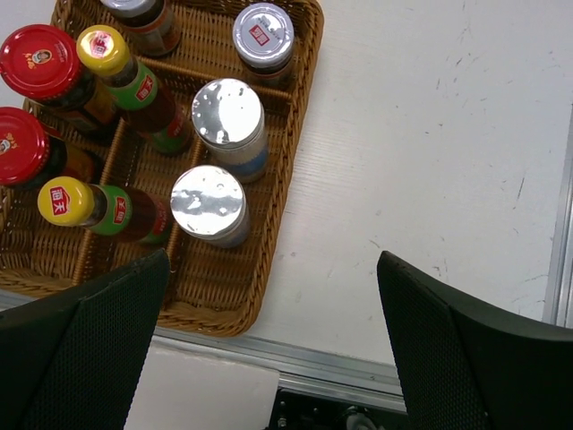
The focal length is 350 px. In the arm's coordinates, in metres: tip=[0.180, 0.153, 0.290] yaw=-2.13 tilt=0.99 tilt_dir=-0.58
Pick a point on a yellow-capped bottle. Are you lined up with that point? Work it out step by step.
Yellow-capped bottle: pixel (126, 214)
Where the gripper would land, going straight down: (274, 258)
Offset right in the picture ≈ -0.121 m
Offset up in the picture ≈ 0.035 m
Picture right, in the arm's axes = (cos(yaw), sin(yaw)) = (cos(-2.13), sin(-2.13)) = (-0.531, -0.848)
Picture up, in the arm's axes = (-sin(yaw), cos(yaw)) = (0.848, -0.531)
Move = offset right * picture right + offset up * picture up = -0.121 * (-0.531, -0.848) + 0.035 * (0.848, -0.531) = (0.094, 0.084) m
Target = tip + move = (0.180, 0.153) + (0.094, 0.084) = (0.274, 0.237) m
Distance to move = sqrt(0.094^2 + 0.084^2) = 0.126 m
Lined up (within 0.02 m)? 0.126 >= 0.02, so no
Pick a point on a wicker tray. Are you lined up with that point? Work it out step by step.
Wicker tray: pixel (213, 297)
Where the gripper would land, going straight down: (274, 258)
Offset right in the picture ≈ -0.071 m
Offset up in the picture ≈ -0.047 m
Picture right, in the arm's axes = (cos(yaw), sin(yaw)) = (cos(-2.13), sin(-2.13)) = (-0.531, -0.848)
Picture up, in the arm's axes = (-sin(yaw), cos(yaw)) = (0.848, -0.531)
Move = offset right * picture right + offset up * picture up = -0.071 * (-0.531, -0.848) + (-0.047) * (0.848, -0.531) = (-0.002, 0.085) m
Target = tip + move = (0.180, 0.153) + (-0.002, 0.085) = (0.178, 0.238) m
Distance to move = sqrt((-0.002)^2 + 0.085^2) = 0.085 m
Lined up (within 0.02 m)? 0.085 >= 0.02, so no
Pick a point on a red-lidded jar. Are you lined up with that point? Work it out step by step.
Red-lidded jar: pixel (42, 69)
Where the gripper would land, going straight down: (274, 258)
Offset right in the picture ≈ -0.196 m
Offset up in the picture ≈ 0.157 m
Picture right, in the arm's axes = (cos(yaw), sin(yaw)) = (cos(-2.13), sin(-2.13)) = (-0.531, -0.848)
Picture up, in the arm's axes = (-sin(yaw), cos(yaw)) = (0.848, -0.531)
Move = offset right * picture right + offset up * picture up = -0.196 * (-0.531, -0.848) + 0.157 * (0.848, -0.531) = (0.237, 0.083) m
Target = tip + move = (0.180, 0.153) + (0.237, 0.083) = (0.417, 0.236) m
Distance to move = sqrt(0.237^2 + 0.083^2) = 0.251 m
Lined up (within 0.02 m)? 0.251 >= 0.02, so no
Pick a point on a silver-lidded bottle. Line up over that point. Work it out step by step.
Silver-lidded bottle: pixel (227, 111)
Where the gripper would land, going straight down: (274, 258)
Offset right in the picture ≈ -0.038 m
Offset up in the picture ≈ 0.117 m
Picture right, in the arm's axes = (cos(yaw), sin(yaw)) = (cos(-2.13), sin(-2.13)) = (-0.531, -0.848)
Picture up, in the arm's axes = (-sin(yaw), cos(yaw)) = (0.848, -0.531)
Move = offset right * picture right + offset up * picture up = -0.038 * (-0.531, -0.848) + 0.117 * (0.848, -0.531) = (0.119, -0.030) m
Target = tip + move = (0.180, 0.153) + (0.119, -0.030) = (0.299, 0.123) m
Distance to move = sqrt(0.119^2 + (-0.030)^2) = 0.123 m
Lined up before moving (within 0.02 m)? 0.123 >= 0.02, so no
